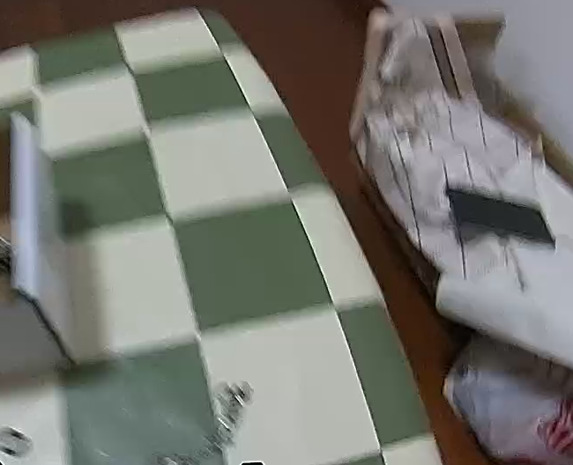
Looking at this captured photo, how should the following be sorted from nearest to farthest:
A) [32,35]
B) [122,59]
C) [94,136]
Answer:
[94,136]
[122,59]
[32,35]

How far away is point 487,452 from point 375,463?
53.0 centimetres

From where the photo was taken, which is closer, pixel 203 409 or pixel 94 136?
pixel 203 409

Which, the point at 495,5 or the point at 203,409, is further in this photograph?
the point at 495,5

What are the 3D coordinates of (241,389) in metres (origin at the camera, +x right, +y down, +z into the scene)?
(-0.021, 0.075, 0.255)

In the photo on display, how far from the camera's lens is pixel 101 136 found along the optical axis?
35.3 cm

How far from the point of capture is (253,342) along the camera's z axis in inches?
10.67

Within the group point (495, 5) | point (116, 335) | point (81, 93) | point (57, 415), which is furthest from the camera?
point (495, 5)

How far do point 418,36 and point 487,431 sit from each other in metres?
0.511

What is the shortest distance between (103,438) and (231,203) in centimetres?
15.5

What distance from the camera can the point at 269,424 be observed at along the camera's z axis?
24.6 centimetres

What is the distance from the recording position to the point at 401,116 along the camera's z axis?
73.3 cm

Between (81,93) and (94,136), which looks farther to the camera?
(81,93)

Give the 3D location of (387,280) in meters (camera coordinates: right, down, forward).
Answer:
(0.157, 0.068, 0.828)

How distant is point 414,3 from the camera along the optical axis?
108.9 centimetres

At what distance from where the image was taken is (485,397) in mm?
639

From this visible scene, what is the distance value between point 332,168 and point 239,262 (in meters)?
0.679

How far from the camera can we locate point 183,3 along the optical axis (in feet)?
4.209

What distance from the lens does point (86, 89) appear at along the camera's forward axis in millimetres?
384

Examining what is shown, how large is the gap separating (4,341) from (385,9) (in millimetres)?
1205

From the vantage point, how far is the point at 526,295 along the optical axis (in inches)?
21.98

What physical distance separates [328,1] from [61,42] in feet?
3.476

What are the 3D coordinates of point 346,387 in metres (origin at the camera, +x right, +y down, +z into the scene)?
(0.031, 0.074, 0.262)
